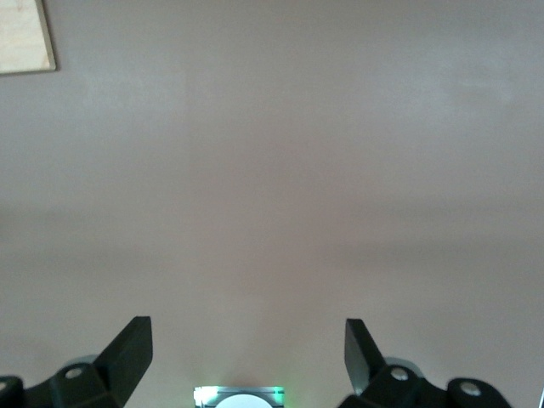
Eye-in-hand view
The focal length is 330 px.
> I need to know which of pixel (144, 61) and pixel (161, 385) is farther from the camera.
pixel (161, 385)
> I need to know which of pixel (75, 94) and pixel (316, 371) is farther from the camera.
pixel (316, 371)
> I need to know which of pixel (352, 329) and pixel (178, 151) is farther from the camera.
pixel (178, 151)
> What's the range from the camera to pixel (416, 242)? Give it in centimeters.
around 64.3 centimeters
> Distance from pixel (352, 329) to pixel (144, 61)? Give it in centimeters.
around 57.5 centimeters
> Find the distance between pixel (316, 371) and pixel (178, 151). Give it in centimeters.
around 54.7 centimeters
